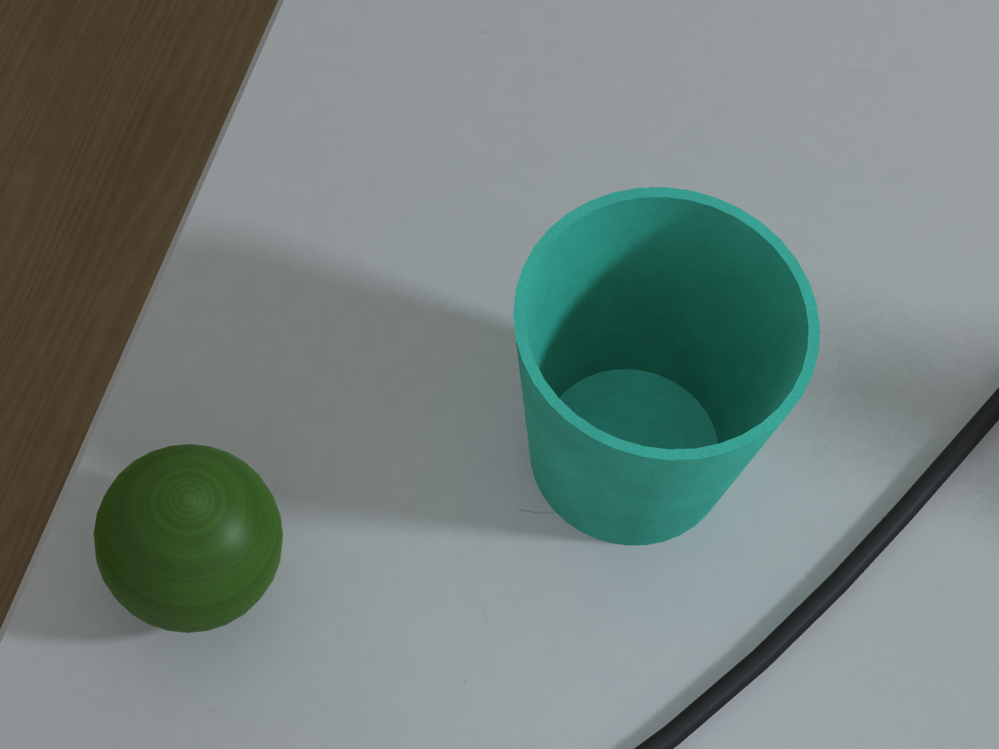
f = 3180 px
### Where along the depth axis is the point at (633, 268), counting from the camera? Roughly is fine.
Approx. 34 in

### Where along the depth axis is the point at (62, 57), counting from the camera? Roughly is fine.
Approx. 78 in

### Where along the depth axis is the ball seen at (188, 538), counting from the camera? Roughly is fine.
Approx. 32 in

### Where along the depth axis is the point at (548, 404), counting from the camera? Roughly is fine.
Approx. 32 in

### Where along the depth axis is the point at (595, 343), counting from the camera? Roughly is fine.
Approx. 35 in

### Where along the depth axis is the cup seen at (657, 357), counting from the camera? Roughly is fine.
Approx. 35 in

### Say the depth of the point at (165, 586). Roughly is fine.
Approx. 32 in

